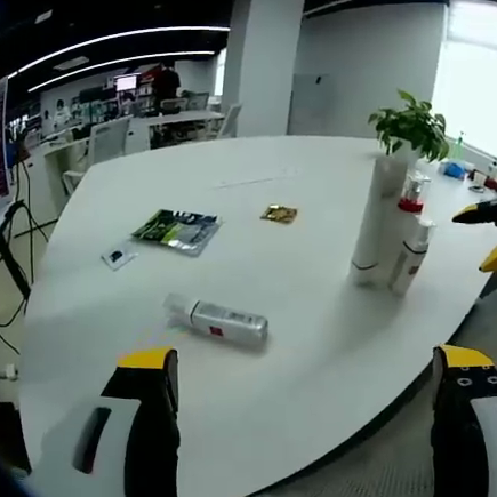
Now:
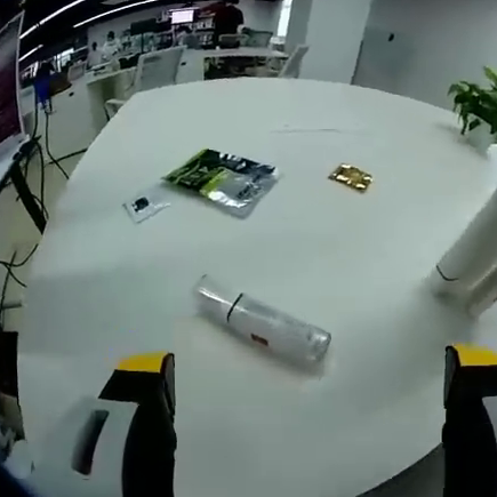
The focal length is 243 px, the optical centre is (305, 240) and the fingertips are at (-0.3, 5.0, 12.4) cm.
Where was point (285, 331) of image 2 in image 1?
[233, 321]
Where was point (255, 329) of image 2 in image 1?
[212, 322]
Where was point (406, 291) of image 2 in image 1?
[332, 287]
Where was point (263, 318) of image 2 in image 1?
[215, 312]
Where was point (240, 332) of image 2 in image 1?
[201, 329]
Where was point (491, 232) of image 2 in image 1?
[383, 219]
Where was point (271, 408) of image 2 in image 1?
[232, 382]
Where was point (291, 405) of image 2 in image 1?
[247, 377]
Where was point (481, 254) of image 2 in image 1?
[382, 239]
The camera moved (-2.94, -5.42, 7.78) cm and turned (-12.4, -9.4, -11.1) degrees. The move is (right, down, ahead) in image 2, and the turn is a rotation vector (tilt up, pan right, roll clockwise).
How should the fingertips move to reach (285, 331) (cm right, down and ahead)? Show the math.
Same point in image 1: (233, 321)
Lens distortion: small
Without the rotation = (233, 321) rotated by (12.4, 9.4, 11.1) degrees = (268, 254)
Parallax in y = 254 - 331 = -77 px
Pixels from centre = 254 - 240 = 14 px
Depth = (focal length * move down - pixels from centre * move ahead) / parallax = (243 * (-5.42) - 14 * 7.78) / (-77) = (-1317.06 - 108.92) / (-77) = -1425.98 / (-77) = 18.5 cm
Right of the camera ~ -1.7 cm
Down from the camera ~ 7.4 cm
Offset = (right, down, depth) - fingertips = (-1.7, 7.4, 18.5) - (-0.3, 5.0, 12.4) = (-1.4, 2.4, 6.1) cm
Between the fingers? no
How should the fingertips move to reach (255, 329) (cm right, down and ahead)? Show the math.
Same point in image 1: (212, 322)
Lens distortion: noticeable, but triangulation still works here
Without the rotation = (212, 322) rotated by (12.4, 9.4, 11.1) degrees = (250, 250)
Parallax in y = 250 - 329 = -79 px
Pixels from centre = 250 - 240 = 10 px
Depth = (focal length * move down - pixels from centre * move ahead) / parallax = (243 * (-5.42) - 10 * 7.78) / (-79) = (-1317.06 - 77.8) / (-79) = -1394.86 / (-79) = 17.7 cm
Right of the camera ~ -3.9 cm
Down from the camera ~ 6.9 cm
Offset = (right, down, depth) - fingertips = (-3.9, 6.9, 17.7) - (-0.3, 5.0, 12.4) = (-3.6, 1.9, 5.3) cm
Between the fingers? no
